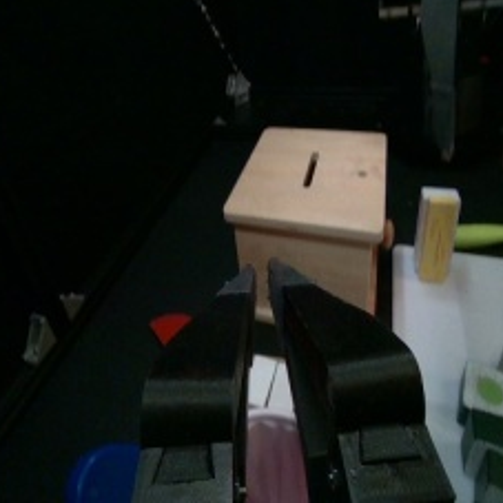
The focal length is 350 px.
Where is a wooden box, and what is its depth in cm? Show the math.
Pixel: (311, 204)
Edge pixels: (234, 227), (384, 216)
Size in pixels = √((384 − 234)² + (227 − 216)²) = 150 px
True size ≈ 13.4 cm
Distance = focal length × true size ÷ size in pixels = 350 × 13.4 ÷ 150 = 31.3 cm
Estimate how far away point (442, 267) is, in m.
0.36
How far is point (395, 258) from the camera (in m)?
0.40
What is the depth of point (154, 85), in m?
0.52
